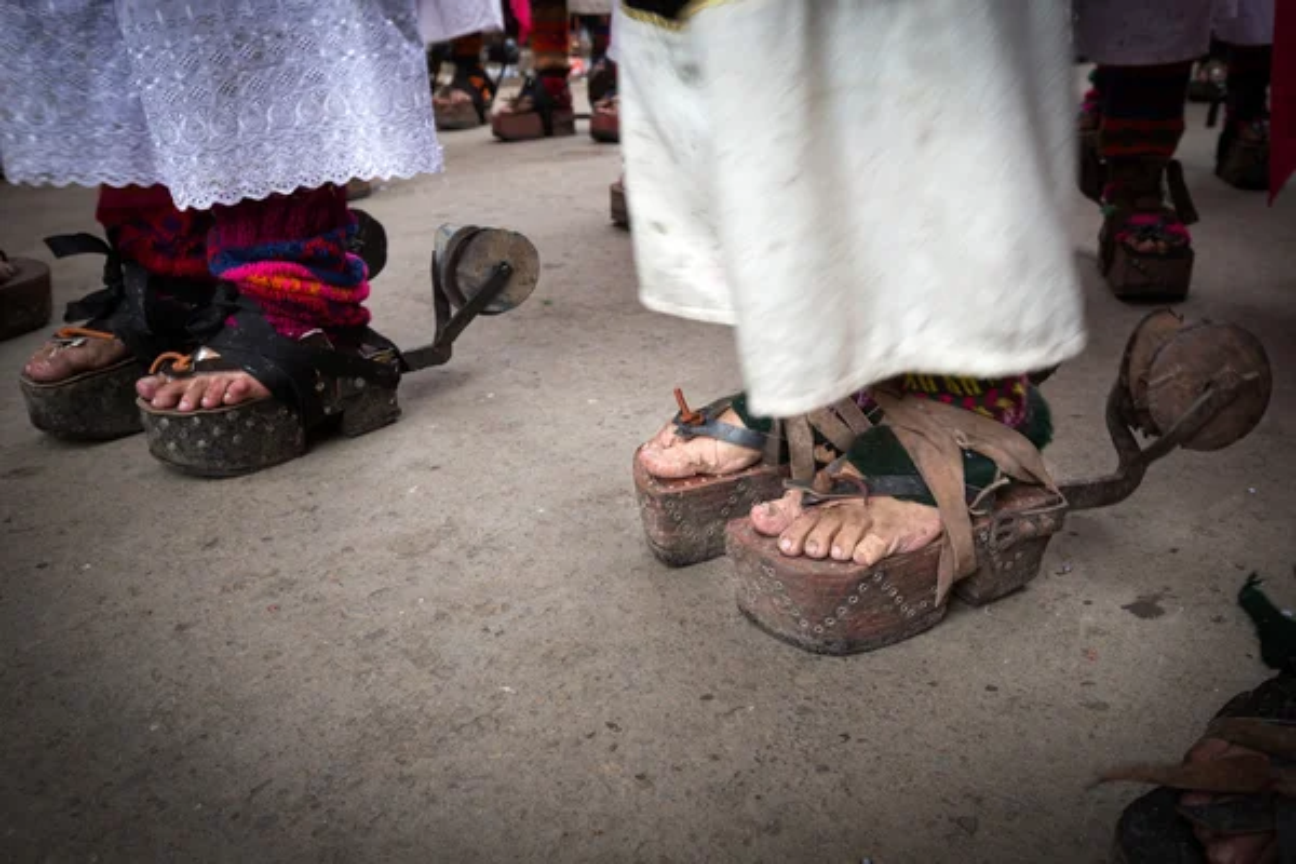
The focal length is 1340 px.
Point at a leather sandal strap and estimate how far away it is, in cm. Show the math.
Position in the image: (947, 467)
Endpoints: (934, 400), (975, 569)
Size in the image = √((975 - 934)² + (569 - 400)²) = 174 px
True size ≈ 12.8 cm
Distance from the camera = focal length · true size / size in the image = 1340 · 12.8 / 174 = 98.6 cm
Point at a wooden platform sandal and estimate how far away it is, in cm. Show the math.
Position in the image: (1003, 510)
Endpoints: (757, 623), (1262, 351)
Size in the image = √((1262 - 757)² + (623 - 351)²) = 574 px
True size ≈ 41.9 cm
Distance from the camera = focal length · true size / size in the image = 1340 · 41.9 / 574 = 97.8 cm
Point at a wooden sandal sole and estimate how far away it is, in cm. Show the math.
Position in the image: (891, 582)
Endpoints: (739, 608), (1059, 525)
Size in the image = √((1059 - 739)² + (608 - 525)²) = 331 px
True size ≈ 24.2 cm
Distance from the camera = focal length · true size / size in the image = 1340 · 24.2 / 331 = 98.0 cm
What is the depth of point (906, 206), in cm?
86.5
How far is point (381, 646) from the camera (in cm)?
102.2
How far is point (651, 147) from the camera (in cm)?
93.7
